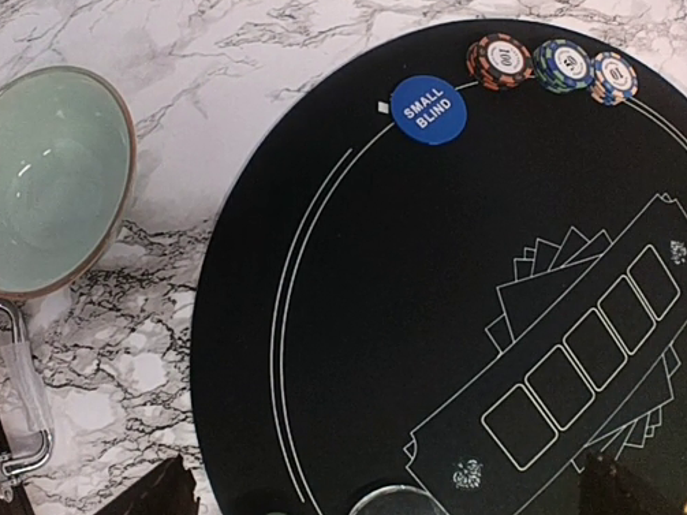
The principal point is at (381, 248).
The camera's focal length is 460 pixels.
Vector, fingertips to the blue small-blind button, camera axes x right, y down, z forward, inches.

(1.1, -5.5, 7.3)

